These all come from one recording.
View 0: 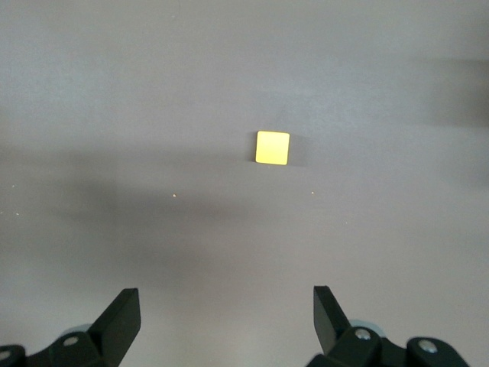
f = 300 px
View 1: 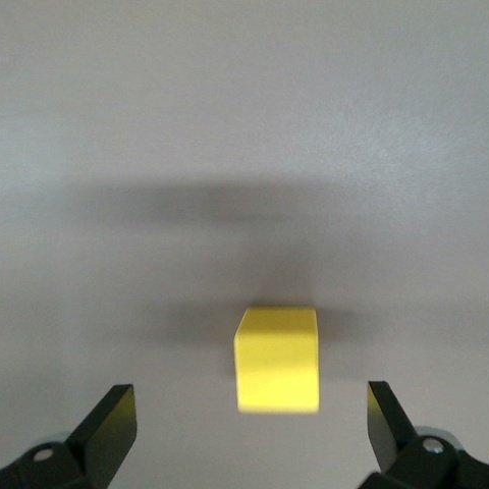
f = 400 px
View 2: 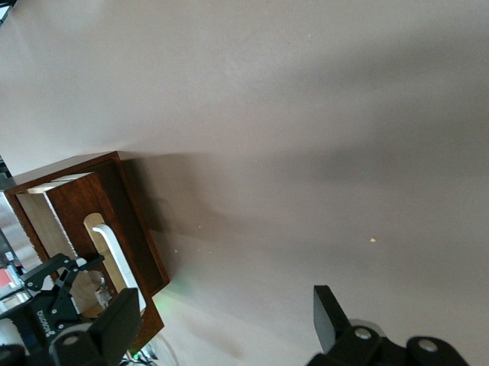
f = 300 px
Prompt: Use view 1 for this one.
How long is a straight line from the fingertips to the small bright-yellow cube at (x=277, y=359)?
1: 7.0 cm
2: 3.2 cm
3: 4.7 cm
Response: 1

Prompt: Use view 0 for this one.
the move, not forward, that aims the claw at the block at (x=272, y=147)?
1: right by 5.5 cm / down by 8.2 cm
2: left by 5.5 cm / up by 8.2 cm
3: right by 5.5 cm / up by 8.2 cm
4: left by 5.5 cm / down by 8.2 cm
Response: 3

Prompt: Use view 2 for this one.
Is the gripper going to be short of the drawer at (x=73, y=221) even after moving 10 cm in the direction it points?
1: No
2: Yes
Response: 2

